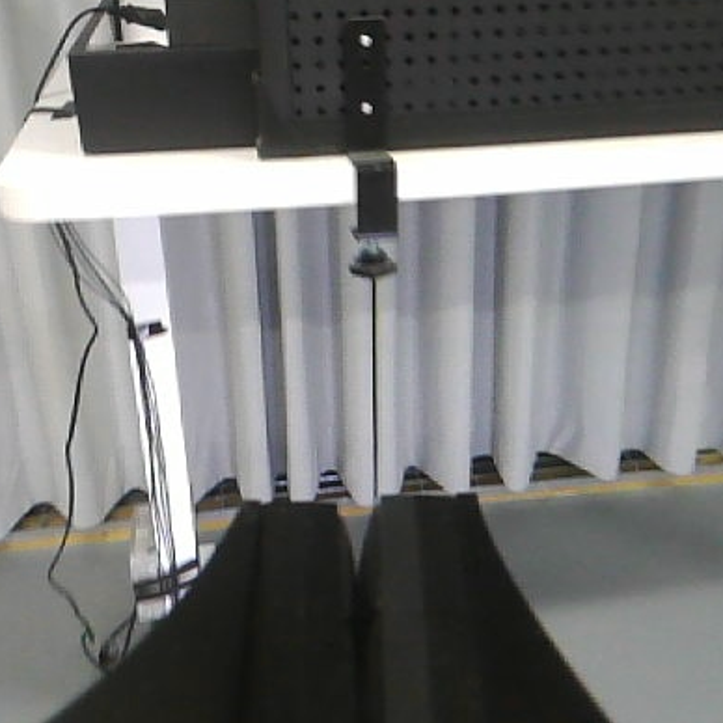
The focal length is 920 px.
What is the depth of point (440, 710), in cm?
7.5
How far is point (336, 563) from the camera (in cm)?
9.8
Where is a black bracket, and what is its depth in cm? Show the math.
Pixel: (364, 40)
Endpoints: (364, 17), (376, 276)
Apparent size = sqrt((376 - 364)^2 + (276 - 17)^2) = 259 px
True size: about 18.0 cm
Depth = focal length * true size / apparent size = 920 * 18.0 / 259 = 63.9 cm
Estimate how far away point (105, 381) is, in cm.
150.8
